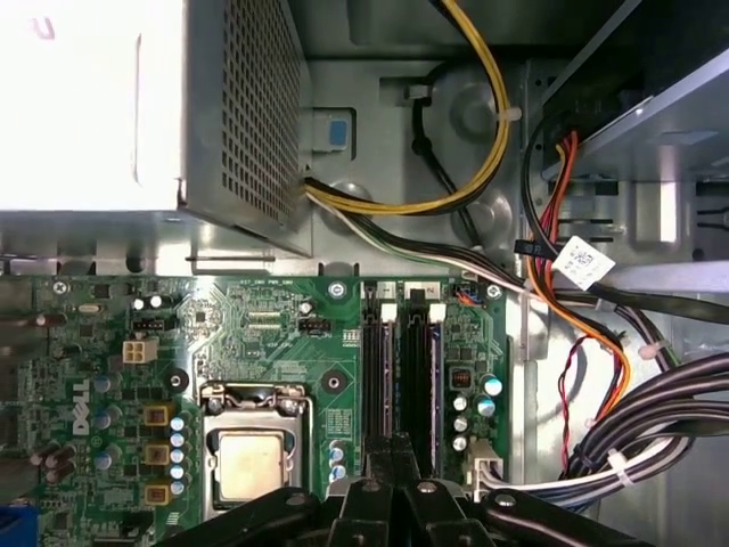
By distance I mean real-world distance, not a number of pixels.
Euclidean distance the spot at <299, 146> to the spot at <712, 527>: 0.269 meters
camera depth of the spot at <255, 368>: 0.212 meters
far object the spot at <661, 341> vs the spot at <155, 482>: the spot at <155, 482>
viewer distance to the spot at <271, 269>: 0.218 meters
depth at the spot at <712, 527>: 0.221 meters
